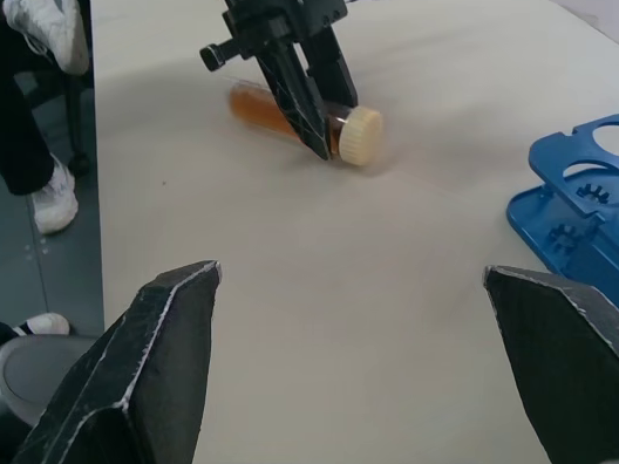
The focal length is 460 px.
What's the straight distance from the point at x=96, y=87 over to the point at x=575, y=154? Answer in cm. No need to be exact. Answer in JSON.
Answer: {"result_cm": 35}
What's the straight distance from the point at x=415, y=129 over to the point at x=15, y=397? Answer in cm. No need to be exact. Answer in JSON.
Answer: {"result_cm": 32}
What's the straight distance from the point at x=292, y=135 over to the point at x=572, y=29? Answer in cm. No need to be exact. Answer in JSON.
Answer: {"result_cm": 26}
